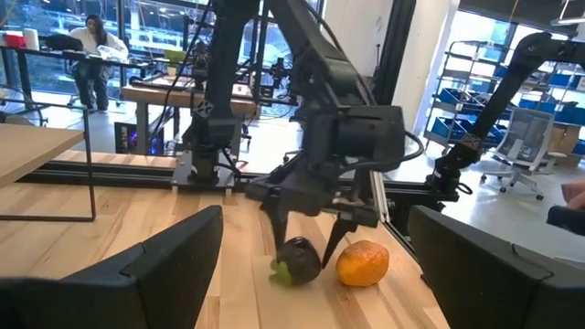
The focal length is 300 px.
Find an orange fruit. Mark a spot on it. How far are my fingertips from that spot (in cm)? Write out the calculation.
Where the fingertips would meet: pixel (321, 219), depth ≈ 11.0 cm
Orange fruit: pixel (363, 263), depth ≈ 39.8 cm
Forward = object depth − fingertip depth = 39.8 − 11.0 = 28.8 cm
Right of the fingertips ≈ 8.3 cm
Down from the fingertips ≈ 11.0 cm
Total distance = √(forward² + right² + down²) = √(28.8² + 8.3² + 11.0²) = 31.9 cm
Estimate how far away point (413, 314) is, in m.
0.386
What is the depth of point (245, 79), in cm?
227.9
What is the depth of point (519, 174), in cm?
365.0
